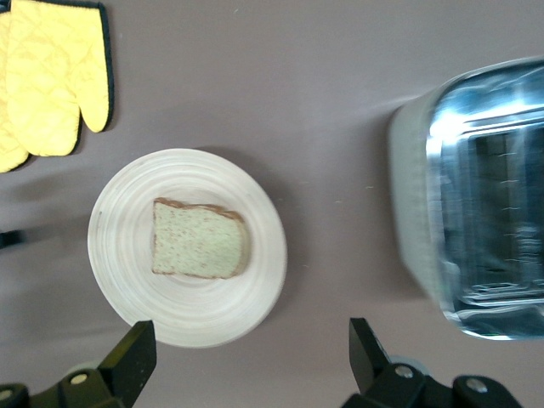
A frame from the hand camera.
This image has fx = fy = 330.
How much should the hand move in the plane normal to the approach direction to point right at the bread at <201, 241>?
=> left: 9.5 cm and down: 3.3 cm
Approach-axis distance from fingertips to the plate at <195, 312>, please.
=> 34.3 cm
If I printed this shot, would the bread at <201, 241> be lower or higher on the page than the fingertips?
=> higher
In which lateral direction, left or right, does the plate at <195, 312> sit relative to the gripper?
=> left
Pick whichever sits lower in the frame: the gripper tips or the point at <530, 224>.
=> the gripper tips
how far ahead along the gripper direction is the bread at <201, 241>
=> 32.8 cm
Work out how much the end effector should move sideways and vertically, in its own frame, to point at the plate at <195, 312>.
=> left: 11.0 cm and down: 15.1 cm
